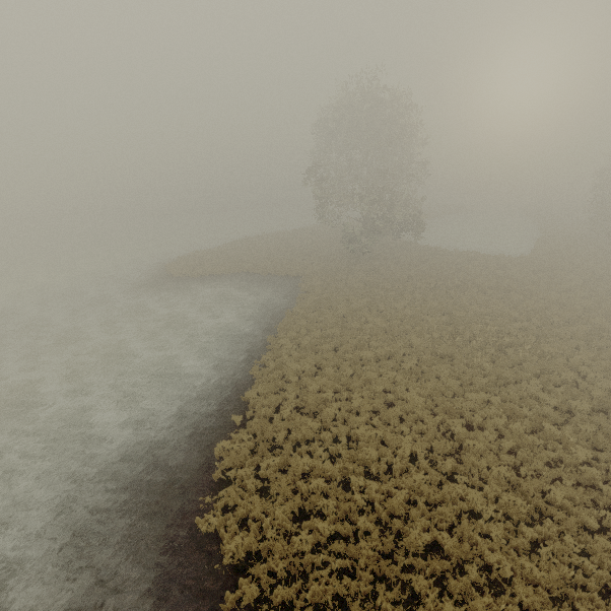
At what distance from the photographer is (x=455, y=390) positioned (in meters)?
15.5

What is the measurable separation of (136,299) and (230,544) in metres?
24.8

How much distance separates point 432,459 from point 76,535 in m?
12.3

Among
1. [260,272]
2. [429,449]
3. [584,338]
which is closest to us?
[429,449]

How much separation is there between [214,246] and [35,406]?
114 ft

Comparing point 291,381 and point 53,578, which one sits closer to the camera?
point 53,578

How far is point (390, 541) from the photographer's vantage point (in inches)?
377

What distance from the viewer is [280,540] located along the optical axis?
31.5ft

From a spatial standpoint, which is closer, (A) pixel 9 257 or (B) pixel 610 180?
(B) pixel 610 180

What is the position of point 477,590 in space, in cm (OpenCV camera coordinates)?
(450, 742, 859)

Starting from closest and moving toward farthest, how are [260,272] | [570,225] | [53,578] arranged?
[53,578] < [260,272] < [570,225]

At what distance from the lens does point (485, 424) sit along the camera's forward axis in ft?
44.1

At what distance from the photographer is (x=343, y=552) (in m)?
9.58

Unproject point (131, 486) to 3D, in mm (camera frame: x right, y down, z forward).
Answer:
(-6308, 6561, 12059)

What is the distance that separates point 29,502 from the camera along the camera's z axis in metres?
11.8

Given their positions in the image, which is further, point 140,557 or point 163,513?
point 163,513

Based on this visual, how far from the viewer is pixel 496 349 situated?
18383 millimetres

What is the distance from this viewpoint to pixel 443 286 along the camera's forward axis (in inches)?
1087
